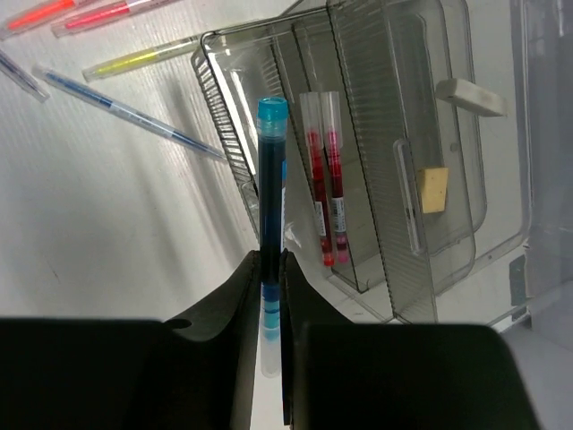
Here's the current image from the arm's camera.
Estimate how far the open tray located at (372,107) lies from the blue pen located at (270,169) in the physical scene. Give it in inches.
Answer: 4.5 inches
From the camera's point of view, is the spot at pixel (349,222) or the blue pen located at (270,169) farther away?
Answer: the spot at pixel (349,222)
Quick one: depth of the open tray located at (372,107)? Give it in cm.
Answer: 20.7 centimeters
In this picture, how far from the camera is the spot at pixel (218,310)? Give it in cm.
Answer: 8.4 centimeters
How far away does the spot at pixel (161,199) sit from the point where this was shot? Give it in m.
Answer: 0.299 meters
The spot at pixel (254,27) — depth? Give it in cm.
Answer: 28.4 centimeters
